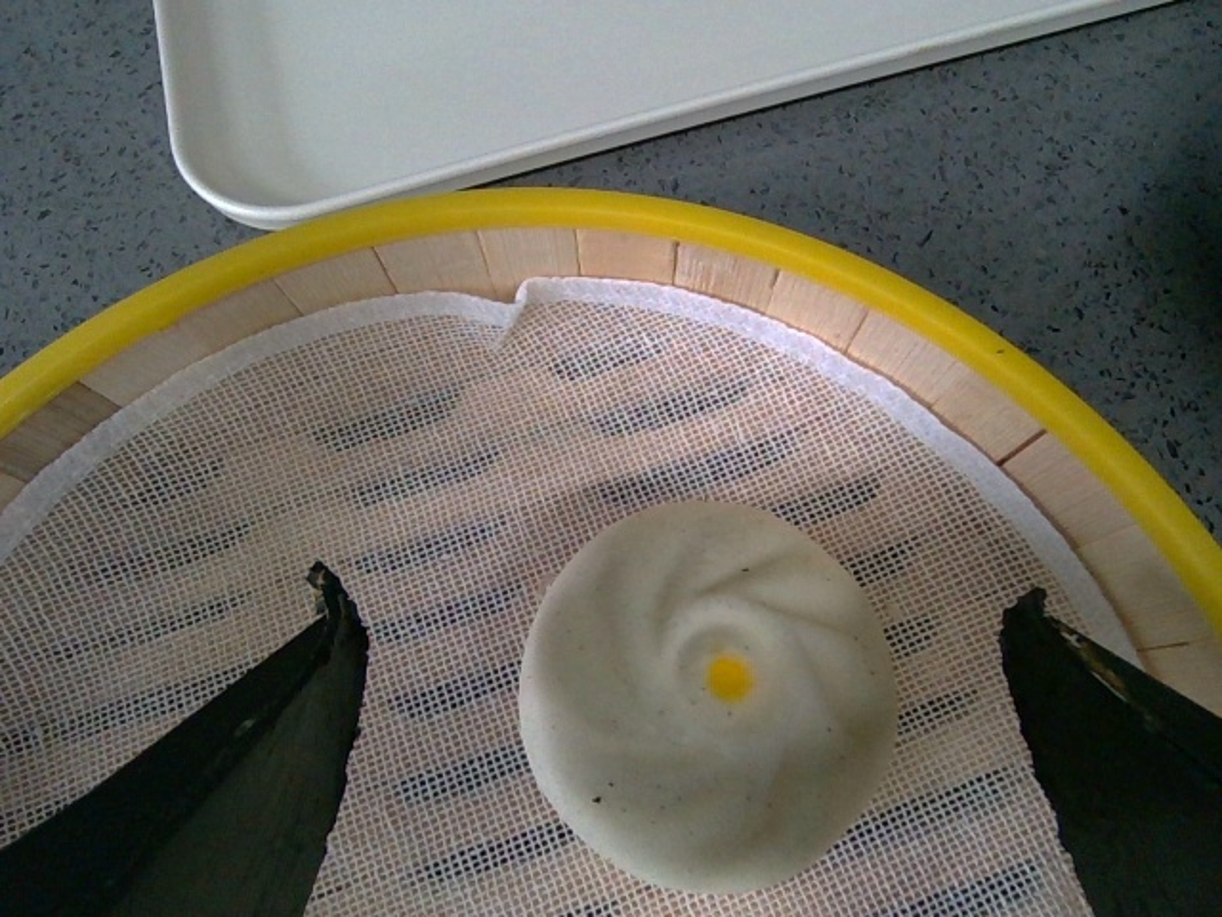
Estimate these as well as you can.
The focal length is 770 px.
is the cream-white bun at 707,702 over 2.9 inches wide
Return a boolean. False
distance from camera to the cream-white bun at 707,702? I'd estimate 3.9 inches.
